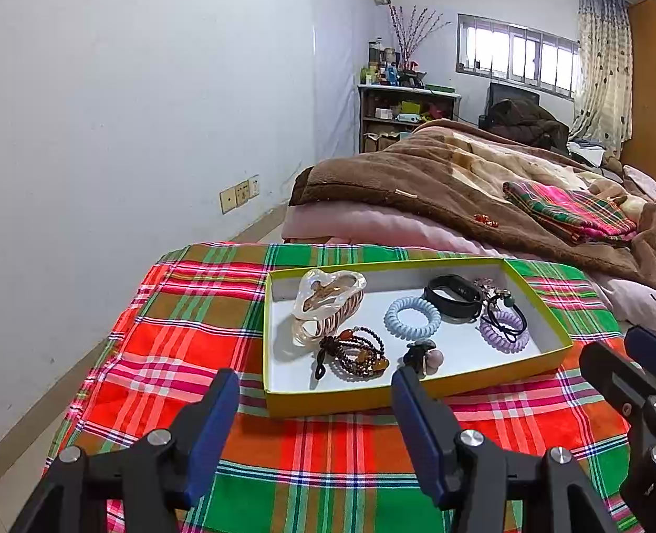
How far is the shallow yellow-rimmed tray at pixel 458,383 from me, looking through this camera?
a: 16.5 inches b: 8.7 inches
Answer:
b
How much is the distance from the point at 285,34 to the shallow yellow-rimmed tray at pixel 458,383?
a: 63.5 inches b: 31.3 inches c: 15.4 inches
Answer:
a
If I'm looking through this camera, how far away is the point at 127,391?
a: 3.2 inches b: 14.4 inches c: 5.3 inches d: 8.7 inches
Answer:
d
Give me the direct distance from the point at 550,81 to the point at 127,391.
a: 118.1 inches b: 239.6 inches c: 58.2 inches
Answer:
a
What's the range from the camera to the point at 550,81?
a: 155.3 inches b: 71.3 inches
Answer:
b
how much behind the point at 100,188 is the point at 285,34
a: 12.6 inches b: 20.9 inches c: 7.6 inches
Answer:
b
